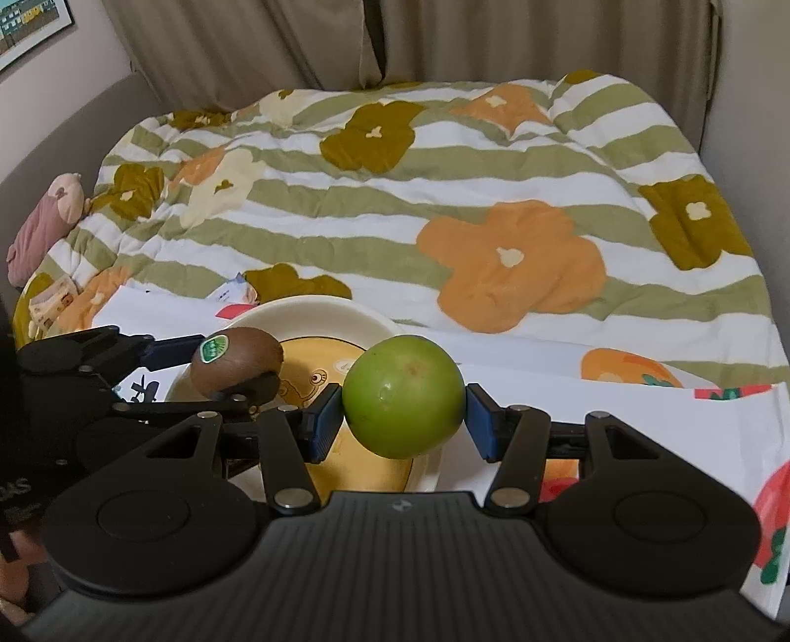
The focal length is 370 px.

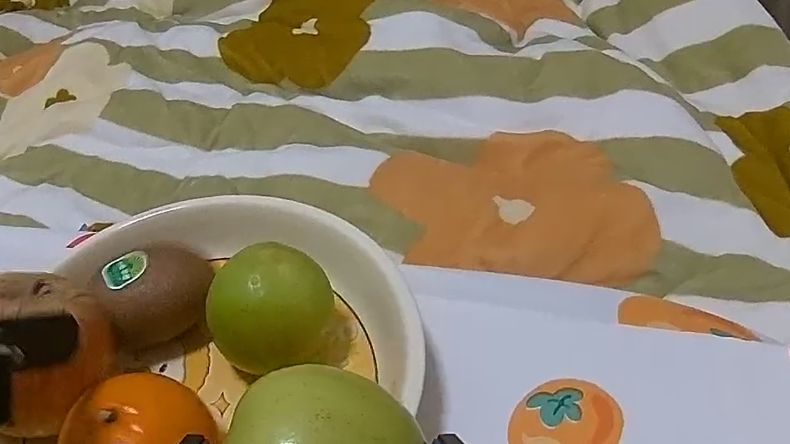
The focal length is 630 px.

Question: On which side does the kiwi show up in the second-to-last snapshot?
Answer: left

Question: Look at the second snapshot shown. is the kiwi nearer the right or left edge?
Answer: left

